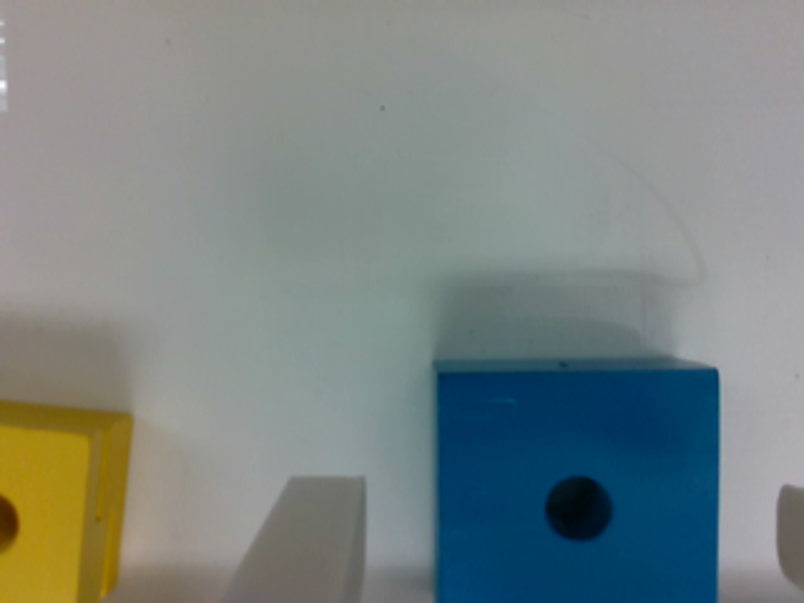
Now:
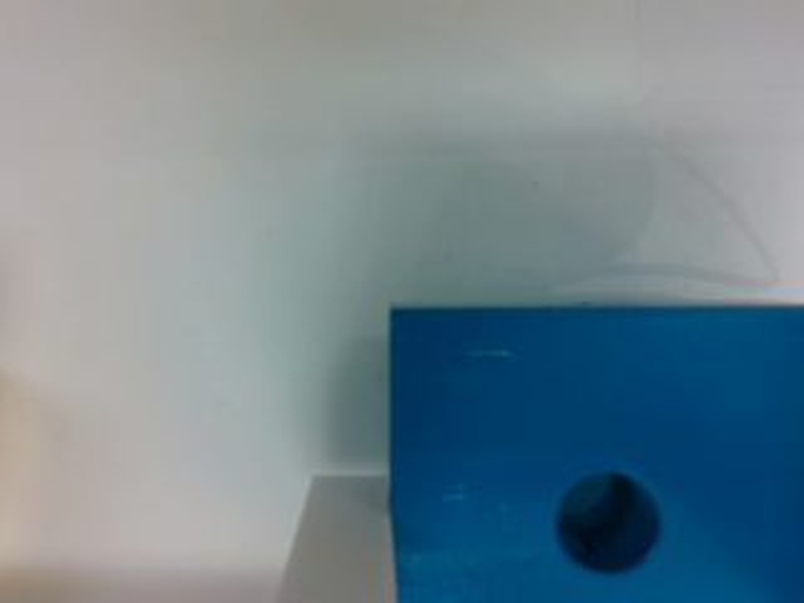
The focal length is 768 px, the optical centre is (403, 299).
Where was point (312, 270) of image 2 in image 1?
[371, 338]
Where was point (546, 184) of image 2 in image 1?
[543, 274]
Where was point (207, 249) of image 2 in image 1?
[294, 325]
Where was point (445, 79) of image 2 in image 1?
[468, 198]
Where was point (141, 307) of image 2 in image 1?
[247, 367]
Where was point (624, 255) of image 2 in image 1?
[602, 325]
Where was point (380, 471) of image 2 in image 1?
[422, 486]
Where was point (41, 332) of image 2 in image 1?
[174, 387]
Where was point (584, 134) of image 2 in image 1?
[570, 237]
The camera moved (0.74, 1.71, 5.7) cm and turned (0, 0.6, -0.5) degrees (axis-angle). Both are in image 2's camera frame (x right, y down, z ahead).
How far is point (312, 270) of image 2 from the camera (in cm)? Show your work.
Same point in image 1: (371, 338)
Lens distortion: small
With the camera's turn undone = (371, 338) rotated by (0, -0.6, 0.5) degrees = (363, 338)
Disparity in y = 338 - 270 = 68 px
Pixels from centre = 338 - 299 = 39 px
Depth = (focal length * move down - pixels from centre * move ahead) / disparity = (768 * 1.71 - 39 * 5.7) / 68 = (1313.28 - 222.3) / 68 = 1090.98 / 68 = 16.0 cm
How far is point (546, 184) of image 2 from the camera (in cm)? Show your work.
Same point in image 1: (543, 274)
Lens distortion: small
With the camera's turn undone = (543, 274) rotated by (0, -0.6, 0.5) degrees = (535, 275)
Disparity in y = 275 - 184 = 91 px
Pixels from centre = 275 - 299 = -24 px
Depth = (focal length * move down - pixels from centre * move ahead) / disparity = (768 * 1.71 - (-24) * 5.7) / 91 = (1313.28 - (-136.8)) / 91 = 1450.08 / 91 = 15.9 cm
